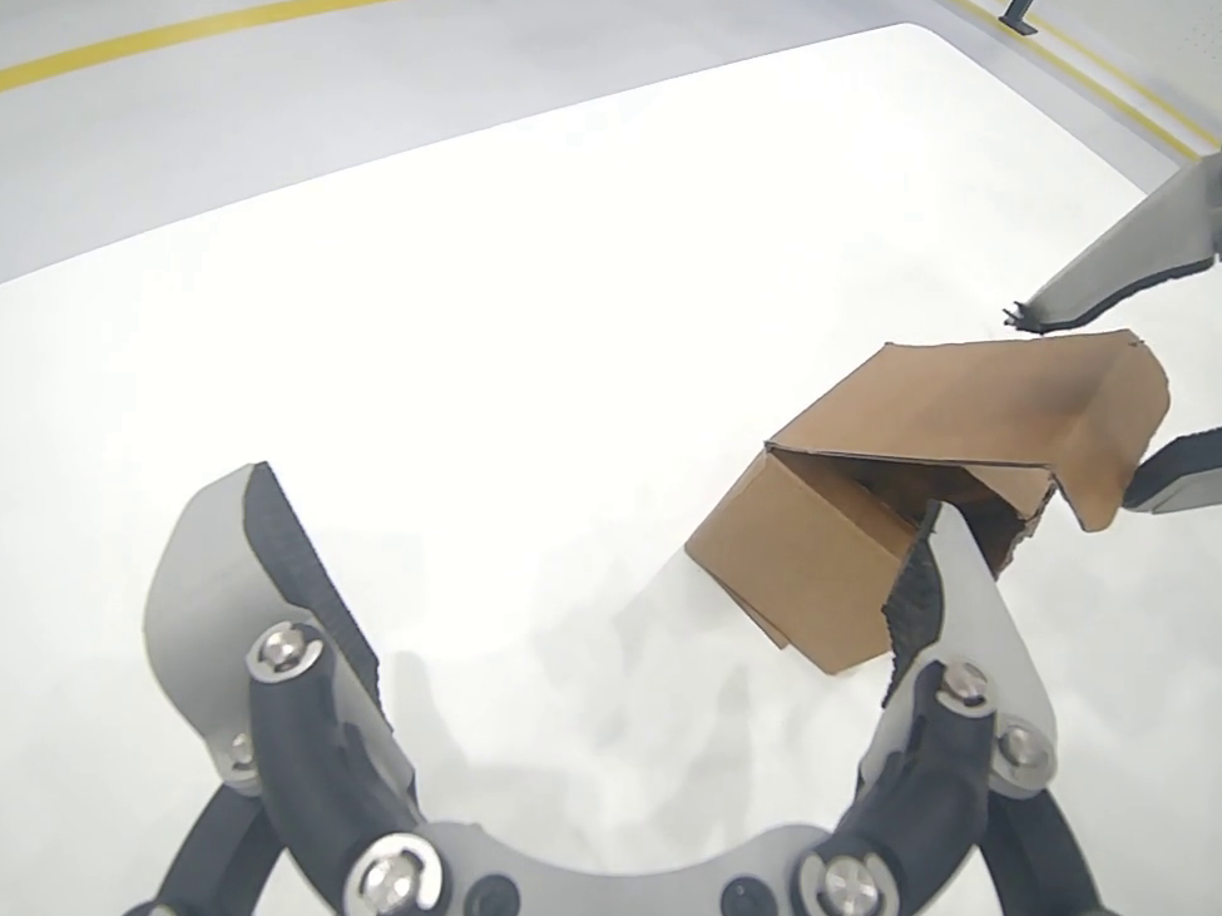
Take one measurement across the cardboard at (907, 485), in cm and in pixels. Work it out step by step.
True size ~ 15.2 cm
Opposite edges: (725, 588), (1148, 351)
Size in the image = sqrt((1148 - 725)**2 + (588 - 351)**2) = 485 px
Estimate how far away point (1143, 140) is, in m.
2.103
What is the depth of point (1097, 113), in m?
2.144
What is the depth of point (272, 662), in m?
0.067
